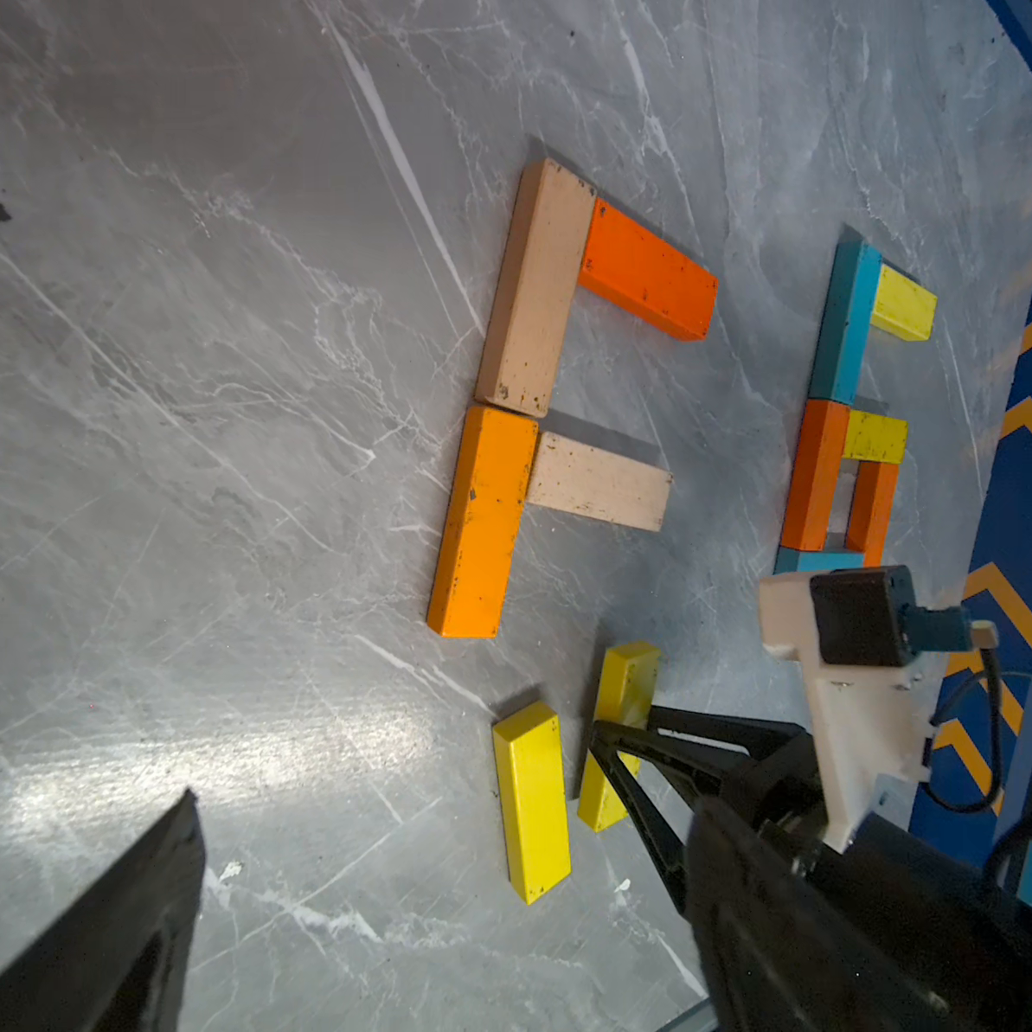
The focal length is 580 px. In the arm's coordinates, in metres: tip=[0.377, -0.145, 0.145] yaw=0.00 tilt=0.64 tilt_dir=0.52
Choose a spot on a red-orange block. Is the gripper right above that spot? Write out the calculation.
Red-orange block: at (638, 272)
Spot straight below the gripper: (251, 604)
Offset right in the image ≈ 0.169 m
Offset up in the image ≈ 0.117 m
Image right, in the arm's axes = (cos(yaw), sin(yaw)) = (cos(0.00), sin(0.00)) = (1.000, 0.000)
Image up, in the arm's axes = (-sin(yaw), cos(yaw)) = (0.000, 1.000)
Move = offset right · image right + offset up · image up = 0.169 · (1.000, 0.000) + 0.117 · (0.000, 1.000) = (0.169, 0.117) m
Target = tip + move = (0.377, -0.145) + (0.169, 0.117) = (0.546, -0.028) m
Length of the move = √(0.169² + 0.117²) = 0.206 m
Lined up (within 0.02 m)? 0.206 ≥ 0.02, so no
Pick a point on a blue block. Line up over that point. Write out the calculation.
Blue block: at (852, 291)
Spot straight below the gripper: (251, 604)
Offset right in the image ≈ 0.362 m
Offset up in the image ≈ 0.126 m
Image right, in the arm's axes = (cos(yaw), sin(yaw)) = (cos(0.00), sin(0.00)) = (1.000, 0.000)
Image up, in the arm's axes = (-sin(yaw), cos(yaw)) = (0.000, 1.000)
Move = offset right · image right + offset up · image up = 0.362 · (1.000, 0.000) + 0.126 · (0.000, 1.000) = (0.362, 0.126) m
Target = tip + move = (0.377, -0.145) + (0.362, 0.126) = (0.739, -0.019) m
Length of the move = √(0.362² + 0.126²) = 0.383 m
Lined up before moving (within 0.02 m)? 0.383 ≥ 0.02, so no
